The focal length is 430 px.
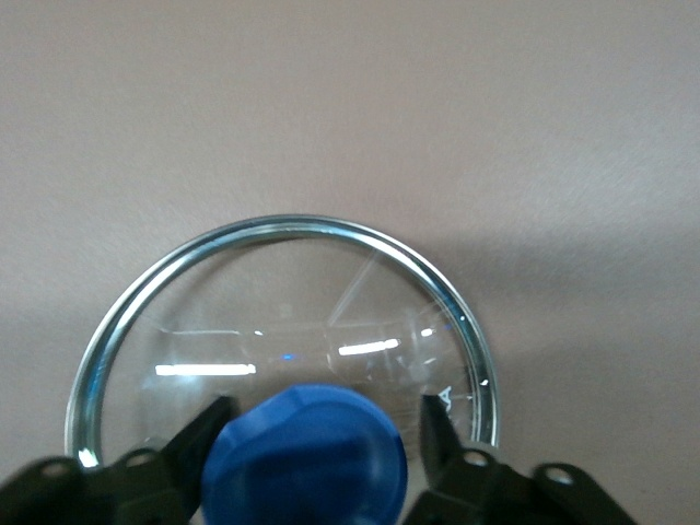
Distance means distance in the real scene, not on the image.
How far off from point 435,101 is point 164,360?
0.167m

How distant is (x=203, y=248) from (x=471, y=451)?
0.135 m

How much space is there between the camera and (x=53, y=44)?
19.0cm

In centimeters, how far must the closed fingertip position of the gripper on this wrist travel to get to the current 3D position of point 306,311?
5.1

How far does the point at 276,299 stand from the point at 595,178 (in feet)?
0.508

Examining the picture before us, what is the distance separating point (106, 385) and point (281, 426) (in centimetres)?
10.8

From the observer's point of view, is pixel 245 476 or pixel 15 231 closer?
pixel 245 476

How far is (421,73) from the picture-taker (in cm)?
19.1

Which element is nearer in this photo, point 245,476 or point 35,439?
point 245,476

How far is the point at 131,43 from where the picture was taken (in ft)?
0.623

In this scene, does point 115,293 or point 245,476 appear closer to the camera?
point 245,476

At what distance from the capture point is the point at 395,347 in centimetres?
19.1

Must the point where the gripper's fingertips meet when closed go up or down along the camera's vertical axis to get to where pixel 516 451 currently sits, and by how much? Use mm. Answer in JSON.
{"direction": "down", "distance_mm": 22}

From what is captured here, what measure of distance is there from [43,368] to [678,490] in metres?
0.295

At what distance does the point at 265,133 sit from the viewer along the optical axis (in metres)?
0.191

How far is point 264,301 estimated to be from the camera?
191mm

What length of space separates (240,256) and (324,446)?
9.9cm

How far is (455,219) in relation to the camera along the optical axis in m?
0.191

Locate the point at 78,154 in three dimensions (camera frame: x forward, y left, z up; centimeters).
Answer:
(19.0, 12.5, 5.1)

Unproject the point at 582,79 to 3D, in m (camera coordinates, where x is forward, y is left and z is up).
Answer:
(0.191, -0.104, 0.085)

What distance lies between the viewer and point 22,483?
10.0 cm

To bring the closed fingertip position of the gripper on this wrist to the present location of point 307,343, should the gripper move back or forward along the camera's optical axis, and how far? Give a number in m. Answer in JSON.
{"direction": "forward", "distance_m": 0.026}

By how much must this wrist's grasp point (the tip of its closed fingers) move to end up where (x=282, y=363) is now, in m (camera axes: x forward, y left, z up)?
(0.025, 0.021, 0.019)

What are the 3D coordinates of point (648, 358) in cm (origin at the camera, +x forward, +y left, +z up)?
(19.2, -13.5, -4.2)

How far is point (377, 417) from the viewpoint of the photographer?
0.125 meters
